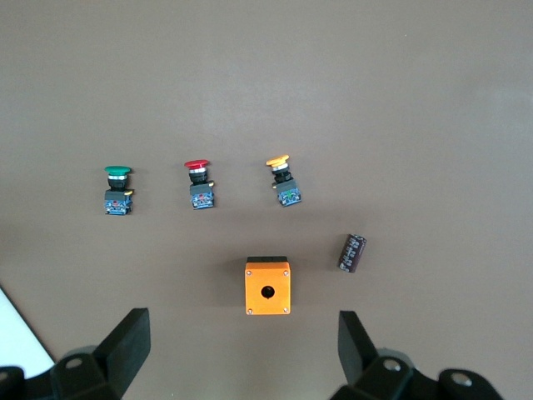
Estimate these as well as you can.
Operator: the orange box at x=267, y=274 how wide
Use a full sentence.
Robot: The orange box at x=267, y=274 is approximately 72 mm in width.
